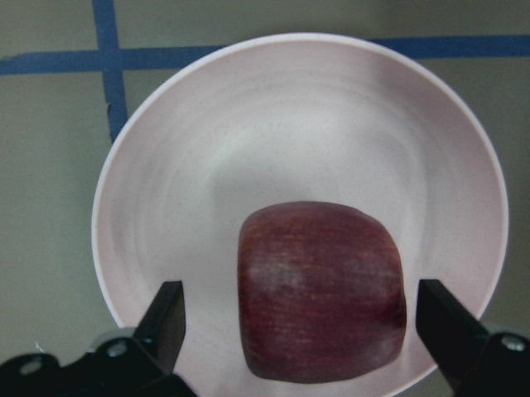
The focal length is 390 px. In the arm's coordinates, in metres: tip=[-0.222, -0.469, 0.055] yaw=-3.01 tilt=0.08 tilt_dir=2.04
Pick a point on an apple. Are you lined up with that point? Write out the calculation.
Apple: pixel (323, 309)
Going straight down, the gripper lands at: (299, 290)
Gap right in the picture ≈ 0.006 m
Gap up in the picture ≈ 0.007 m, after correcting for the viewing angle (in raw pixels, the point is below the landing spot)
Picture right, in the arm's axes = (cos(yaw), sin(yaw)) = (cos(-3.01), sin(-3.01)) = (-0.991, -0.131)
Picture up, in the arm's axes = (-sin(yaw), cos(yaw)) = (0.131, -0.991)
Move = gap right · picture right + gap up · picture up = 0.006 · (-0.991, -0.131) + 0.007 · (0.131, -0.991) = (-0.005, -0.008) m
New position = tip + move = (-0.222, -0.469) + (-0.005, -0.008) = (-0.227, -0.477) m
Distance to move = √((-0.005)² + (-0.008)²) = 0.009 m
Lined up (within 0.02 m)? 0.009 < 0.02, so yes
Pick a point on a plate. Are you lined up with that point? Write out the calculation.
Plate: pixel (295, 116)
Going straight down, the gripper lands at: (299, 290)
Gap right in the picture ≈ 0.001 m
Gap up in the picture ≈ 0.066 m
Picture right, in the arm's axes = (cos(yaw), sin(yaw)) = (cos(-3.01), sin(-3.01)) = (-0.991, -0.131)
Picture up, in the arm's axes = (-sin(yaw), cos(yaw)) = (0.131, -0.991)
Move = gap right · picture right + gap up · picture up = 0.001 · (-0.991, -0.131) + 0.066 · (0.131, -0.991) = (0.008, -0.066) m
New position = tip + move = (-0.222, -0.469) + (0.008, -0.066) = (-0.214, -0.535) m
Distance to move = √(0.008² + (-0.066)²) = 0.066 m
Lined up (within 0.02 m)? 0.066 ≥ 0.02, so no
